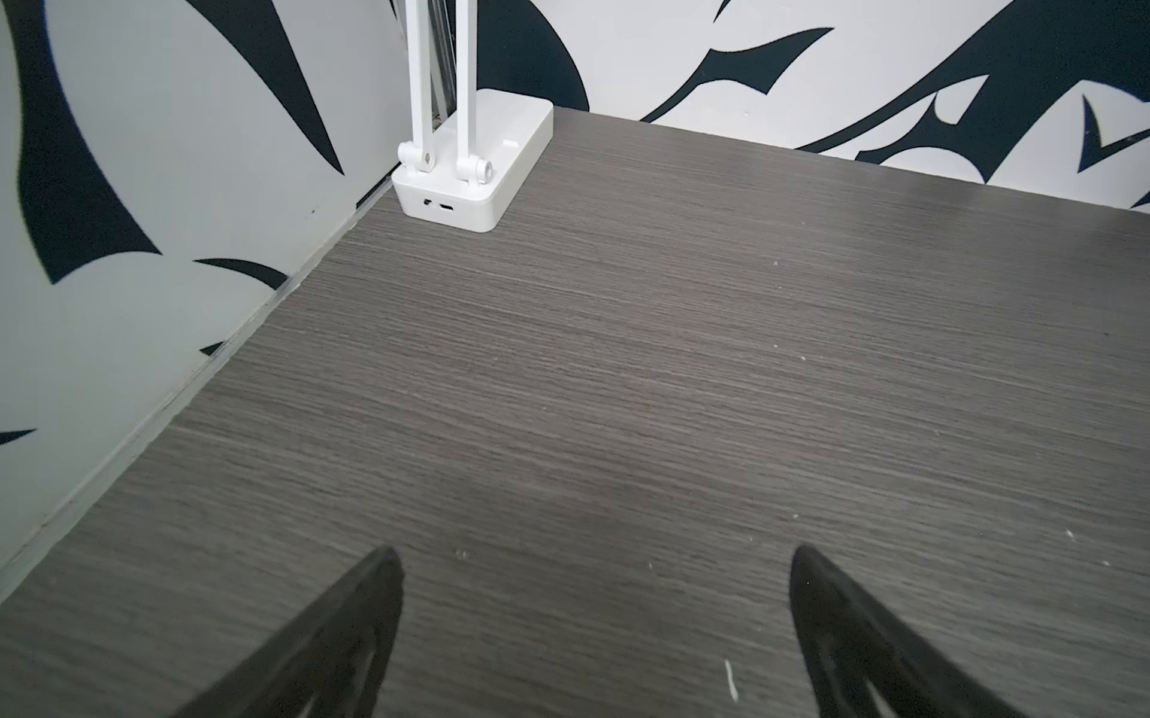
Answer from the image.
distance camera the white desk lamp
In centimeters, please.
25 cm
